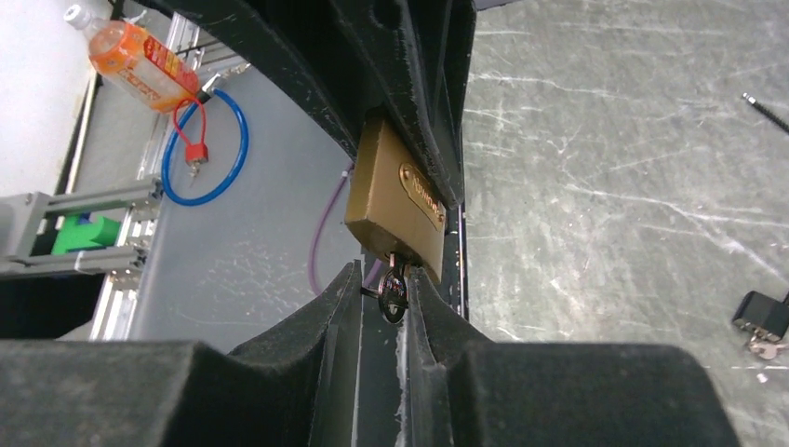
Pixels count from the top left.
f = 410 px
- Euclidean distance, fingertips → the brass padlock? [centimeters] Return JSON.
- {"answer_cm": 3.0}
